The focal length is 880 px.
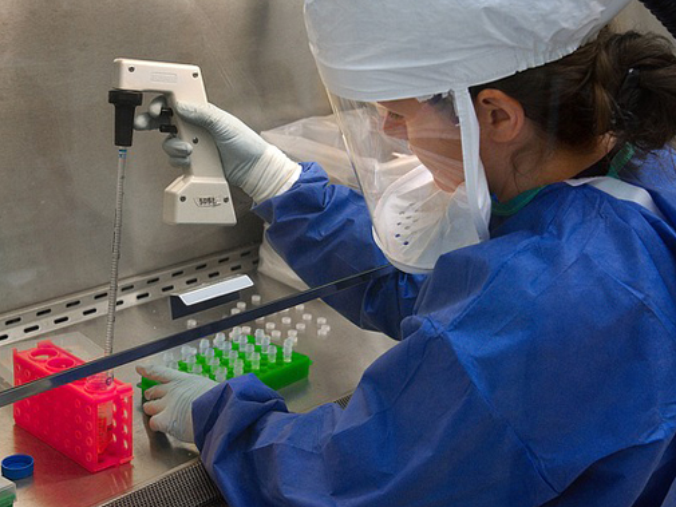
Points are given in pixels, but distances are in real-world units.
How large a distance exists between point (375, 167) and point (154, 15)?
53cm

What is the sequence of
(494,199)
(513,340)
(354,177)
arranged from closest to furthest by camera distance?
1. (513,340)
2. (494,199)
3. (354,177)

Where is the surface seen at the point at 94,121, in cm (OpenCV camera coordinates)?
(-40, -22, 146)

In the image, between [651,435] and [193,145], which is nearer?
[651,435]

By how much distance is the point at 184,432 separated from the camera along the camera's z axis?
58.2 inches

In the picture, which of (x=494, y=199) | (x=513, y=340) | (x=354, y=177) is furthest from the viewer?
(x=354, y=177)

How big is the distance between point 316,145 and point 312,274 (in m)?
0.28

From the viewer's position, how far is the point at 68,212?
1459 mm

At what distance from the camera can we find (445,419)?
44.1 inches

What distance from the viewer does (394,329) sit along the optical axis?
5.49 ft

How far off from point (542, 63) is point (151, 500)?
86cm

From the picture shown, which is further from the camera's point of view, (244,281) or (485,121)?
(244,281)

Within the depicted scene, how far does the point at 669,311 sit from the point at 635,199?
173 mm

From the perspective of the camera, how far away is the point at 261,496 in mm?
1334

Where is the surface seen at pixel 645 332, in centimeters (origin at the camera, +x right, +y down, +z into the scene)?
(39, 10, 113)

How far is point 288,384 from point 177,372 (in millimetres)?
260

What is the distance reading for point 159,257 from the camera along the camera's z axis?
1439 millimetres

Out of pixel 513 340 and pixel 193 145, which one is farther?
pixel 193 145

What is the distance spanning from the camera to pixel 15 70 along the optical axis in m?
1.44

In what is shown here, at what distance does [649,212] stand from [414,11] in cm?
44

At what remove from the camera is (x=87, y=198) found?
1.47m

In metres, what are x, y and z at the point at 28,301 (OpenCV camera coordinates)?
(-0.49, 0.08, 1.40)

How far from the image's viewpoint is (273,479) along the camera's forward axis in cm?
127
